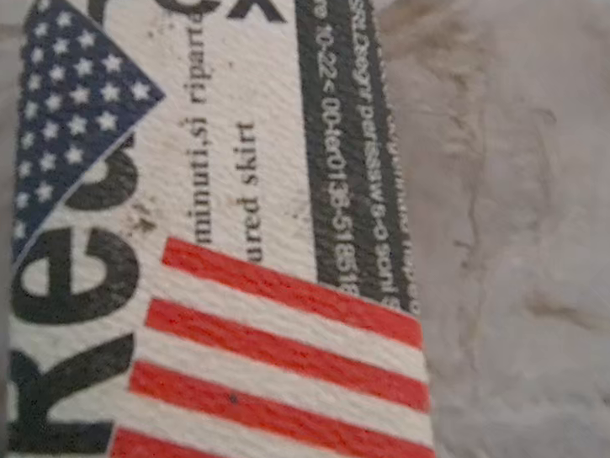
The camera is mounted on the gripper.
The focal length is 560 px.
How far is the flag-print case at pixel [220, 216] from me, looking through this camera?
The flag-print case at pixel [220, 216] has a depth from the camera of 0.075 m.
How far away does the point at [304, 77] sit from the point where this was shot?
The point at [304, 77] sits 0.086 m from the camera.
Taking depth into account, what's the distance between the flag-print case at pixel [220, 216] and the point at [512, 165]?
The estimated distance from the point at [512, 165] to the flag-print case at pixel [220, 216] is 0.066 m.
what is the distance from camera to the point at [517, 369] minus the distance to the point at [19, 281]
Along the optical axis, the point at [517, 369] is offset behind the point at [19, 281] by 0.038 m.
what is distance between the point at [19, 281] and the point at [391, 252]
The point at [19, 281] and the point at [391, 252] sit about 0.050 m from each other.
Does the point at [13, 85] lie beyond 0.2 m of the camera? Answer yes or no.
no
Need depth of the point at [391, 252] from the camera.
Along the camera's viewing axis, the point at [391, 252] is 0.082 m out.
